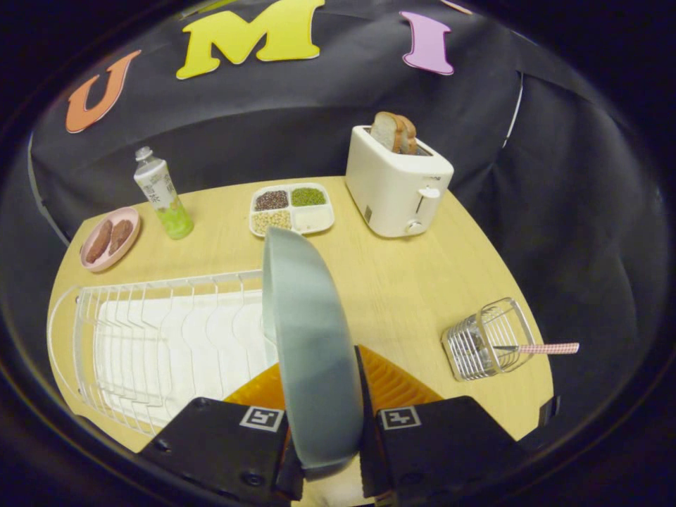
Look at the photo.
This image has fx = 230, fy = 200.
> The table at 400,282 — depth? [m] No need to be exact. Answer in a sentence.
The z-distance from the camera to the table at 400,282 is 0.37 meters.
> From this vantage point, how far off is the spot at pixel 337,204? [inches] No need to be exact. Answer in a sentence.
Measured from the camera, the spot at pixel 337,204 is 20 inches away.
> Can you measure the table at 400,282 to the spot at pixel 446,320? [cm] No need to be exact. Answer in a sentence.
The distance of the table at 400,282 from the spot at pixel 446,320 is about 11 centimeters.
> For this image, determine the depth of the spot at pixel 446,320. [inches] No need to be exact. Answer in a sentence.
The range from the camera to the spot at pixel 446,320 is 13 inches.
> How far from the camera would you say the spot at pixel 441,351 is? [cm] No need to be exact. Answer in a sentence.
From the viewpoint of this photo, the spot at pixel 441,351 is 28 centimeters away.
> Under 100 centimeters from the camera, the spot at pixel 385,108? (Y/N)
Y
